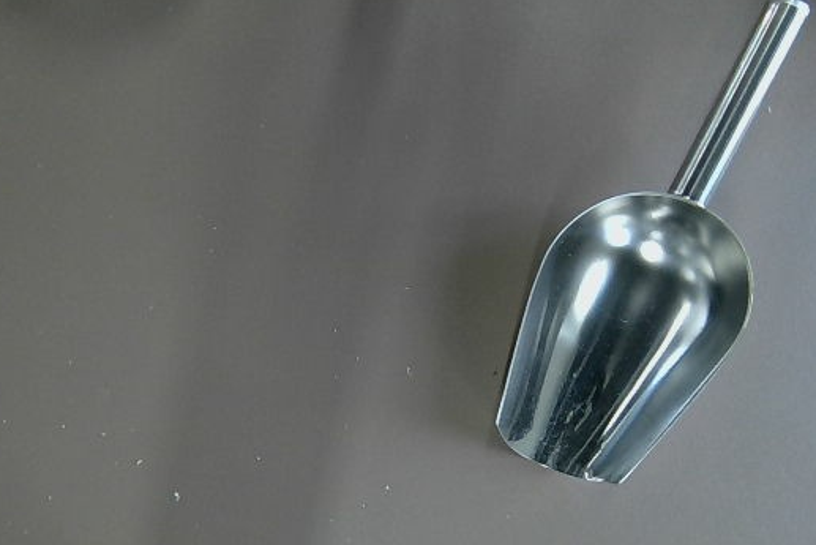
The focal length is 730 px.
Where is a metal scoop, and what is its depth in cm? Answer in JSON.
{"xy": [638, 300], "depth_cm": 34.9}
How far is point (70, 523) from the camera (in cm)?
39.6
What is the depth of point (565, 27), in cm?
37.0
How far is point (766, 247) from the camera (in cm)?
37.1
